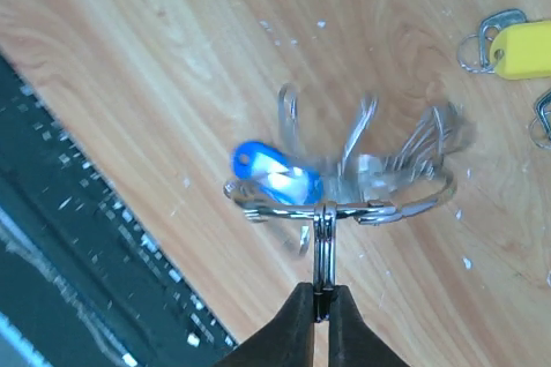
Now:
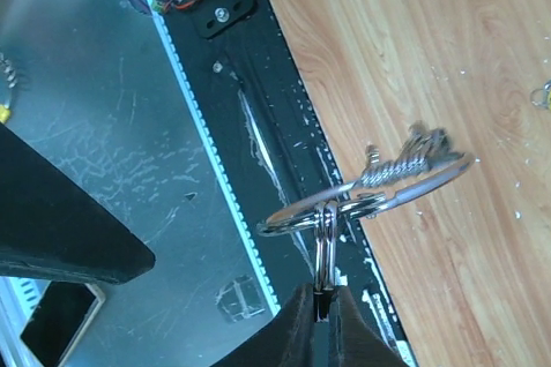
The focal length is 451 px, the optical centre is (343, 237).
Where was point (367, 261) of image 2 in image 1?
hidden
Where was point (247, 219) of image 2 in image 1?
[30, 335]
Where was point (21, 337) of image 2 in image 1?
out of view
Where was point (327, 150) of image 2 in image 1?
[120, 206]
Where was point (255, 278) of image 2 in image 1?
out of view
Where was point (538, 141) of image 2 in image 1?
[483, 134]
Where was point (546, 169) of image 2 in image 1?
[504, 181]
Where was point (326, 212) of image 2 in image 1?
moved
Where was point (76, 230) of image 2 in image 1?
moved
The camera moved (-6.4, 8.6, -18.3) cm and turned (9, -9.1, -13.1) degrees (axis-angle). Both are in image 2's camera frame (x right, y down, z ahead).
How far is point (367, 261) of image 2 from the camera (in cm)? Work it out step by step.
Same point in image 1: hidden, so can't triangulate
Estimated depth ≈ 44.7 cm
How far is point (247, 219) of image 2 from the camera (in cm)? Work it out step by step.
Same point in image 1: (30, 335)
Lens distortion: small
Corrected for the turn = (30, 335) rotated by (-9, 9.1, 13.1) degrees = (97, 336)
Shift in x = 97 − 247 = -150 px
Pixels from centre = 97 − 343 = -246 px
Depth = (focal length × move right − pixels from centre × move ahead) / shift = (451 × (-6.4) − (-246) × (-18.3)) / (-150) = (-2886.4 − 4501.8) / (-150) = -7388.2 / (-150) = 49.3 cm
